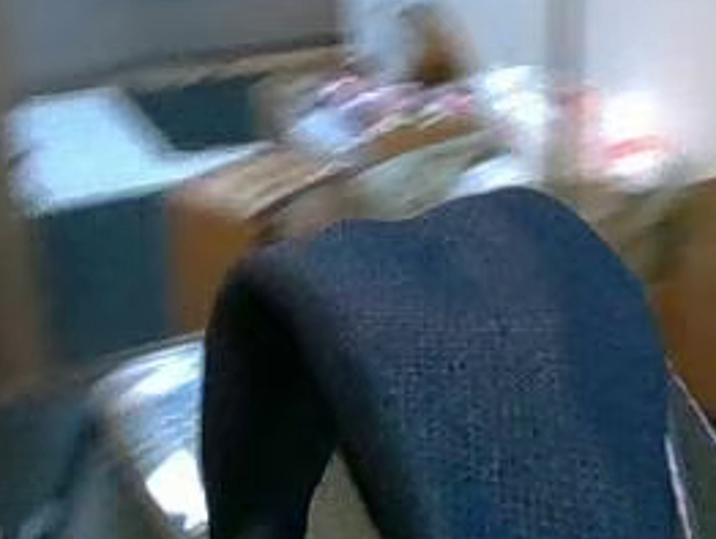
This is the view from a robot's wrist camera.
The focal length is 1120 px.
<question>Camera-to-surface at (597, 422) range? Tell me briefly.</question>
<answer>Maybe 0.078 m.</answer>
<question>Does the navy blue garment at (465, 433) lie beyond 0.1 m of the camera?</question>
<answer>No.</answer>
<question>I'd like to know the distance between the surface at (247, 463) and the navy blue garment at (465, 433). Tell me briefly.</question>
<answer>Somewhere around 0.031 m.</answer>
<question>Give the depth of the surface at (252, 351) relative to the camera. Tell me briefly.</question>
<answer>Looks like 0.096 m.</answer>
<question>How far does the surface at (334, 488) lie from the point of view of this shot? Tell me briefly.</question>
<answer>It's 0.079 m away.</answer>
